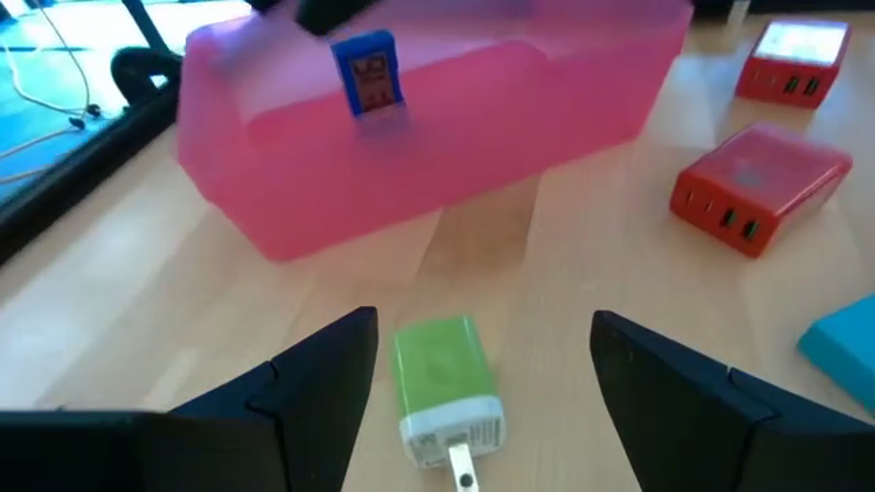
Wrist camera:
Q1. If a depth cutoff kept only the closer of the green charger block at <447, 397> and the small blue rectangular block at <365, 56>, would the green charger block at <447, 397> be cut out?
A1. no

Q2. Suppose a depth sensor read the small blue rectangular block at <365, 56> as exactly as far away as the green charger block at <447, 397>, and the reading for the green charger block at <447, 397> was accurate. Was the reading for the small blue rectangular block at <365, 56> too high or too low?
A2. too low

